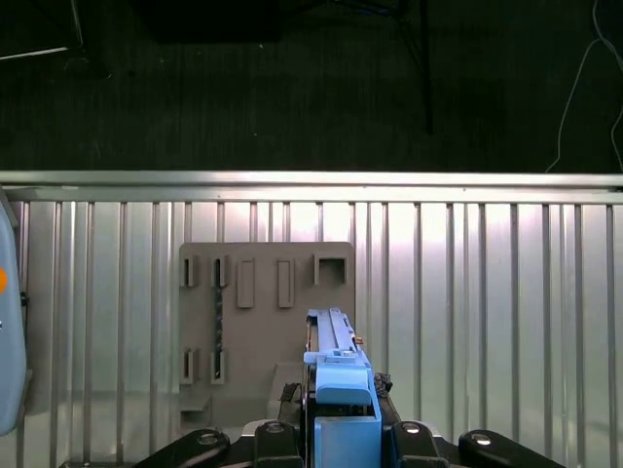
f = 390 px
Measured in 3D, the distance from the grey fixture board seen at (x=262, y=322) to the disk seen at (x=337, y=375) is 334 millimetres.
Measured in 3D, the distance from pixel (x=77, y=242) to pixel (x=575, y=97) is 1515 millimetres.
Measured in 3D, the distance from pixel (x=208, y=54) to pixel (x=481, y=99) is 920 millimetres.
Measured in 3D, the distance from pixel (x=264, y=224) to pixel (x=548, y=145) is 1208 millimetres.
